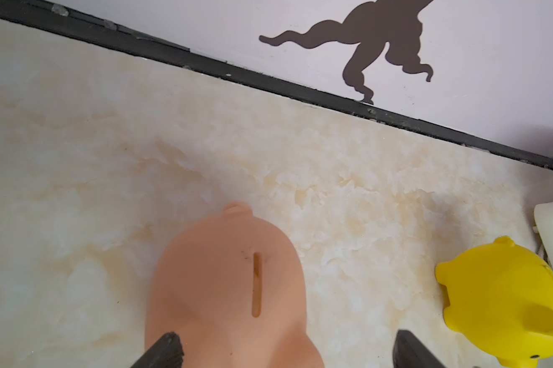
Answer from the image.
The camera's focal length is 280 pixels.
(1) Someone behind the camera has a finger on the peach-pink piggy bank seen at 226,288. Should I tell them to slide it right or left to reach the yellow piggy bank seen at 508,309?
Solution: Right.
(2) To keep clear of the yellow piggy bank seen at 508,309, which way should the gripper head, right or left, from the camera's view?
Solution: Left.
